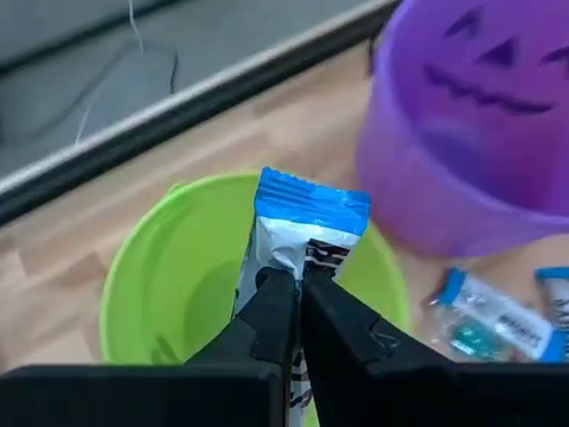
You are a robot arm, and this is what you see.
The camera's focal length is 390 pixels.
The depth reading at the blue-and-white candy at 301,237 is 9.8cm.
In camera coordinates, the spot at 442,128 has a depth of 34.9cm.
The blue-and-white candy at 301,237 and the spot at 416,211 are 16.5cm apart.
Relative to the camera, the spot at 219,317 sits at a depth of 27.2cm.
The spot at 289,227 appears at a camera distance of 9.8cm.
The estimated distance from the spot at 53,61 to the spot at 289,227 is 165.0cm.
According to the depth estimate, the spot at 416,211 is 24.3cm from the camera.
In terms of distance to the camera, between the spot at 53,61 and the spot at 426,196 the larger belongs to the spot at 53,61.
